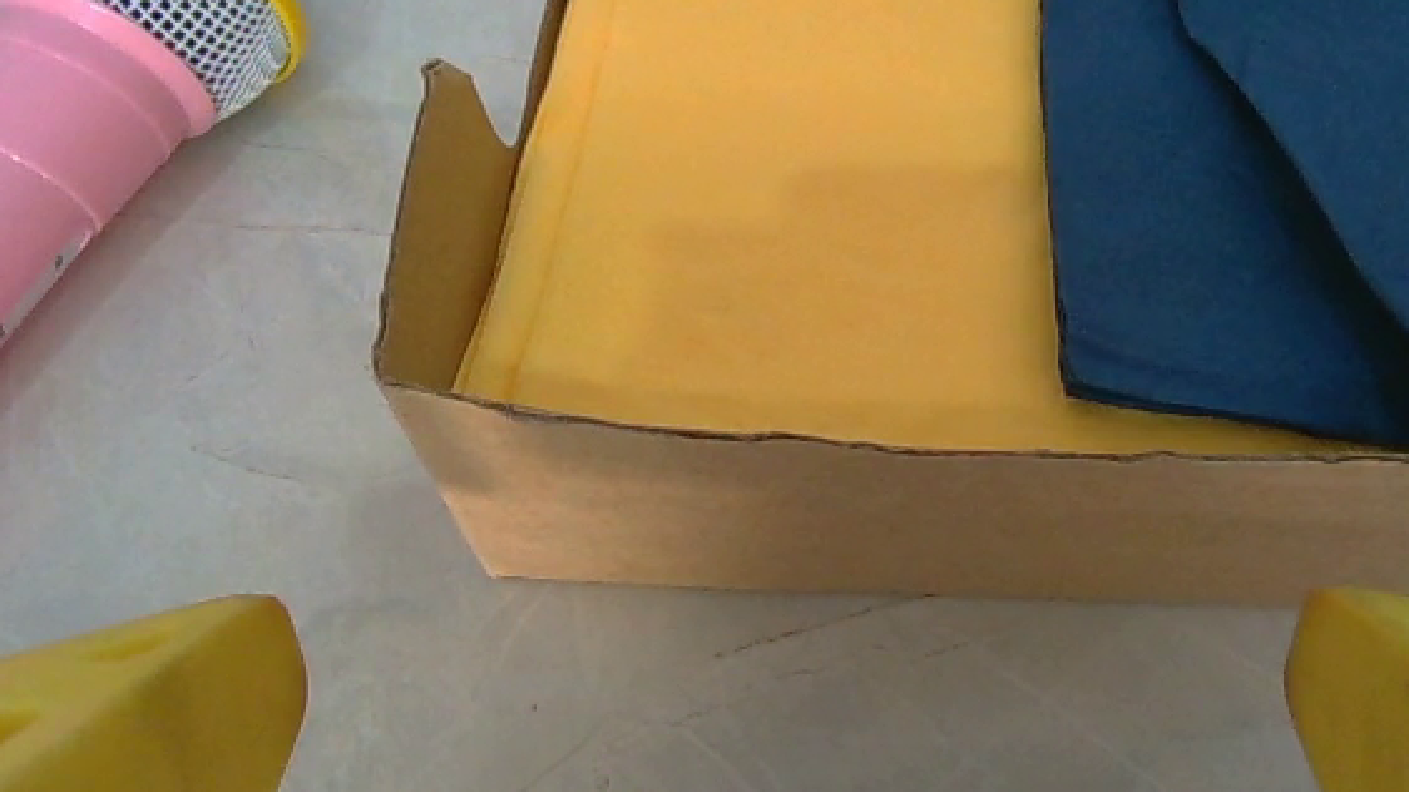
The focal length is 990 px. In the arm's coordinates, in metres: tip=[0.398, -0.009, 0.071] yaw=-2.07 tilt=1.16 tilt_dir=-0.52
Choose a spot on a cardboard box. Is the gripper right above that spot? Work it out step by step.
Cardboard box: at (555, 497)
Going straight down, the gripper lands at: (773, 786)
Gap right in the picture ≈ -0.028 m
Gap up in the picture ≈ 0.024 m
Picture right, in the arm's axes = (cos(yaw), sin(yaw)) = (cos(-2.07), sin(-2.07)) = (-0.479, -0.878)
Picture up, in the arm's axes = (-sin(yaw), cos(yaw)) = (0.878, -0.479)
Move = gap right × picture right + gap up × picture up = -0.028 × (-0.479, -0.878) + 0.024 × (0.878, -0.479) = (0.034, 0.013) m
Target = tip + move = (0.398, -0.009) + (0.034, 0.013) = (0.432, 0.004) m
Length of the move = √(0.034² + 0.013²) = 0.036 m
Lined up (within 0.02 m)? 0.036 ≥ 0.02, so no
